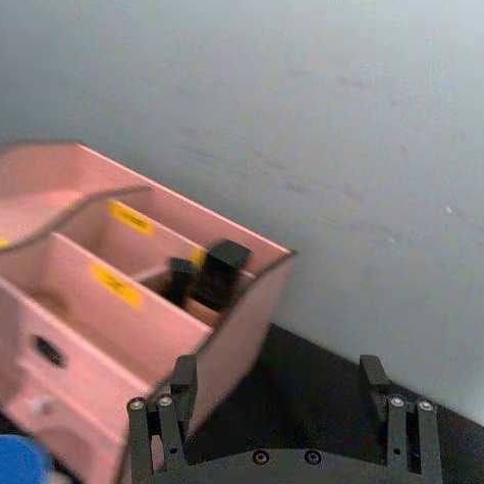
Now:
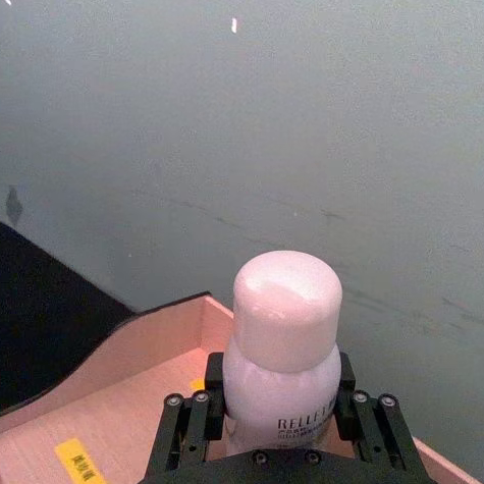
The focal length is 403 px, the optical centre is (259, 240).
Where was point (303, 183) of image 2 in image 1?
[164, 67]
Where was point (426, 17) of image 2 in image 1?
out of view
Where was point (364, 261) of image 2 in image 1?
[205, 128]
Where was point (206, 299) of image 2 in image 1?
[79, 146]
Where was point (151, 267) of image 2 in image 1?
[22, 142]
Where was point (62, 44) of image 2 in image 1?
out of view
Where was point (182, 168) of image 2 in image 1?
[60, 48]
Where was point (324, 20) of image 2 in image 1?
out of view
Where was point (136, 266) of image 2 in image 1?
[5, 141]
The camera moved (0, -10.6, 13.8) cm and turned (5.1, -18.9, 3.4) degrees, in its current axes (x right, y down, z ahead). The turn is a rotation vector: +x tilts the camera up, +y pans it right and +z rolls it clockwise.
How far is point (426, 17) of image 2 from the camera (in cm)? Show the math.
Match in image 1: out of view, so can't triangulate
Depth ~ 26.3 cm
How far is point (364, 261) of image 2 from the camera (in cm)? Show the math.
Match in image 1: (205, 128)
Lens distortion: small
With the camera's turn undone = (205, 128) rotated by (-5.1, 18.9, -3.4) degrees = (334, 165)
Disparity in y = 165 - 261 = -96 px
Pixels from centre = 165 - 240 = -75 px
Depth = (focal length * move down - pixels from centre * move ahead) / disparity = (403 * (-10.6) - (-75) * 13.8) / (-96) = (-4271.8 - (-1035)) / (-96) = -3236.8 / (-96) = 33.7 cm
